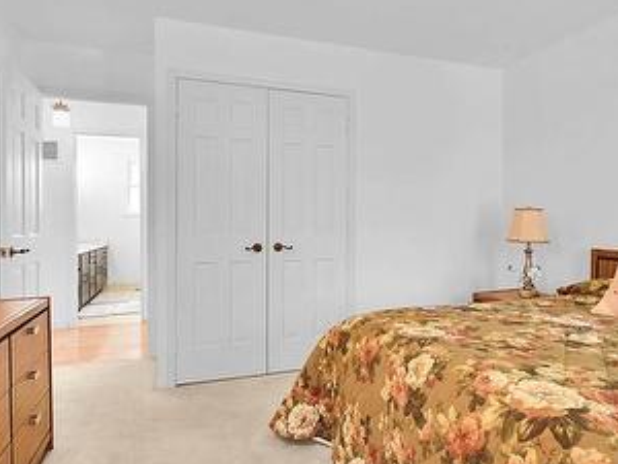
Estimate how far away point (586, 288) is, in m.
2.84
